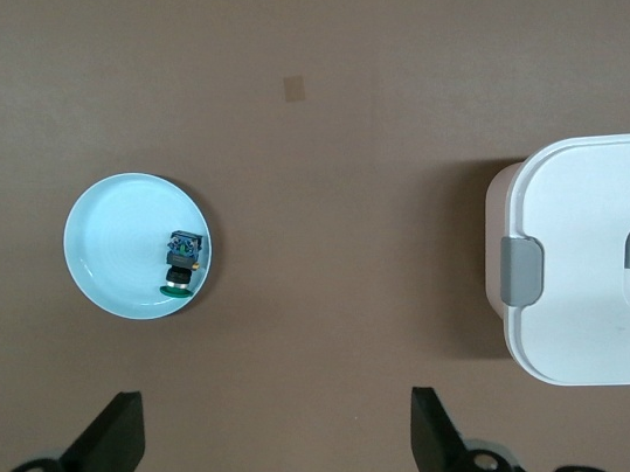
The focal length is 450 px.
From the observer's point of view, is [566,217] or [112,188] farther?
[112,188]

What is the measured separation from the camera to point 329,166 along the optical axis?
557mm

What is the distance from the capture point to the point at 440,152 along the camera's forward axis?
1.814 feet

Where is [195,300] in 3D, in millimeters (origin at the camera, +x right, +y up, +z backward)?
(-155, -84, -586)

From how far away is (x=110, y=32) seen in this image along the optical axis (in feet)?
1.750

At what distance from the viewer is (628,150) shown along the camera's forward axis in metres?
0.403

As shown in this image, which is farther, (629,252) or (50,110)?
(50,110)

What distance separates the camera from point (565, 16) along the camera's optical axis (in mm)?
526

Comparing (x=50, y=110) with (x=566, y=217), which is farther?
(x=50, y=110)

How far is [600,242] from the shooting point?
414 millimetres

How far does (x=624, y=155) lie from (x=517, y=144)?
155 mm

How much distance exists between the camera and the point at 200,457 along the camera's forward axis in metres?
0.622

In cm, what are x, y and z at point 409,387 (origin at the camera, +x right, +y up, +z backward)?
(12.4, -19.9, -60.1)

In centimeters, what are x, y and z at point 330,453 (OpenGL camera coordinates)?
(2.0, -29.5, -61.8)

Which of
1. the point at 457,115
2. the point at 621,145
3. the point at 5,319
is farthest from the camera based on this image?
the point at 5,319

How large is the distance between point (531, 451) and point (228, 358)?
424 mm

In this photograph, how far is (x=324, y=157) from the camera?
0.555 metres

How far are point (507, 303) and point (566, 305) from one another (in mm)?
54

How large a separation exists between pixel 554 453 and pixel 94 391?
62.5 centimetres

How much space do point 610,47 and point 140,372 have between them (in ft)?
2.340

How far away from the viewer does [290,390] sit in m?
0.604

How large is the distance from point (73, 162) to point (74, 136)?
1.32 inches

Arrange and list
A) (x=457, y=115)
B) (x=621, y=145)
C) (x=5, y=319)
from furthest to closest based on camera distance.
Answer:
(x=5, y=319)
(x=457, y=115)
(x=621, y=145)
